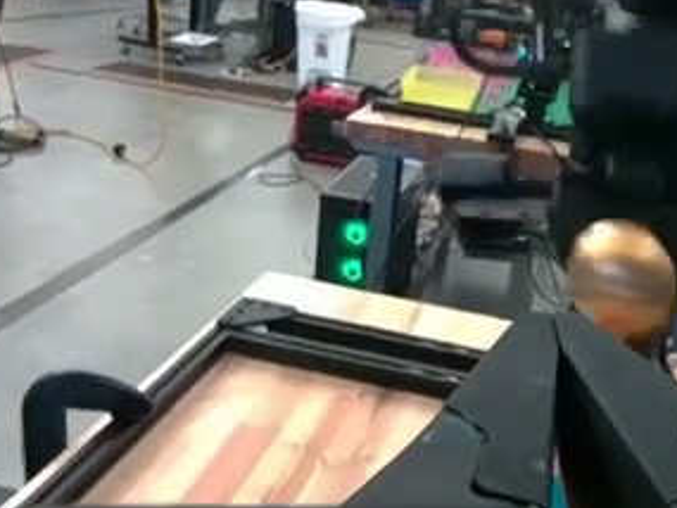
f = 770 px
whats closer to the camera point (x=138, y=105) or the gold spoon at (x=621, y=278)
the gold spoon at (x=621, y=278)
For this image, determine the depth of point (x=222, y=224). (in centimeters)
~339.1 centimeters
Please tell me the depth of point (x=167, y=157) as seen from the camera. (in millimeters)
~4129 millimeters
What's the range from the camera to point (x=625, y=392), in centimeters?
~7.5 centimeters
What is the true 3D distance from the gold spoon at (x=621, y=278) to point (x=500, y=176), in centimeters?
~8.3 centimeters
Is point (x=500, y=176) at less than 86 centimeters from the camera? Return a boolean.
true
